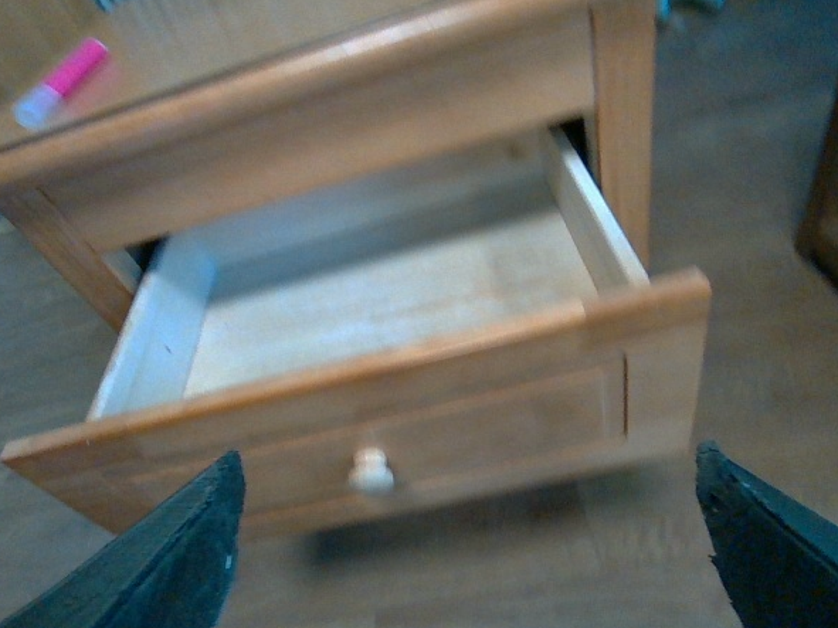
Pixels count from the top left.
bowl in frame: No
